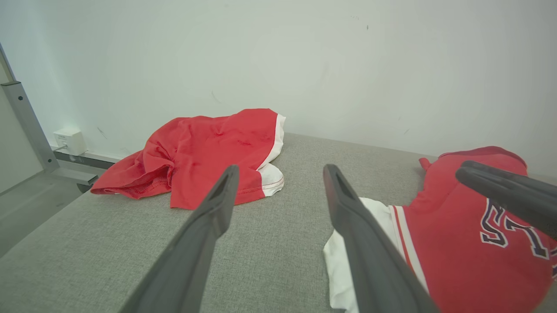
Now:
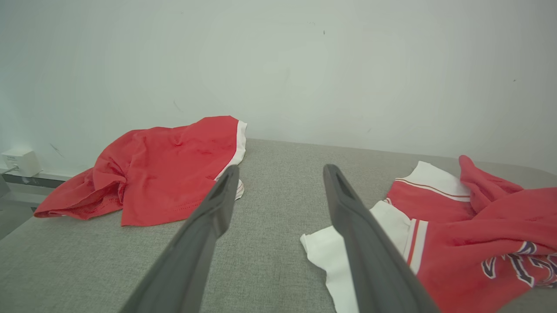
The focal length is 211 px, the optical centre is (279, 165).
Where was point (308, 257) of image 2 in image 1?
hidden
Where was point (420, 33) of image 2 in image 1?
[474, 30]
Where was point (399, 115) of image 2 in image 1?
[443, 117]
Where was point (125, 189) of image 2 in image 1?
[173, 173]
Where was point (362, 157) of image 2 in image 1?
[403, 158]
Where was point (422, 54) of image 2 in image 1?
[475, 53]
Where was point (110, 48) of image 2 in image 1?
[156, 38]
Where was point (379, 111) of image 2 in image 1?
[421, 111]
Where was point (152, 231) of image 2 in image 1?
hidden
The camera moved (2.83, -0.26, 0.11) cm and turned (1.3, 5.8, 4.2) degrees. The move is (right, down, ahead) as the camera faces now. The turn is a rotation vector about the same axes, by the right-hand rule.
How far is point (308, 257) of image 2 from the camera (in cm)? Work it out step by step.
Match in image 1: hidden, so can't triangulate
Estimated depth ≈ 21.3 cm
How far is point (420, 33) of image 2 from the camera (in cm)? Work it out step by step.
Match in image 1: (474, 30)
Lens distortion: too large to triangulate
Estimated depth ≈ 51.6 cm
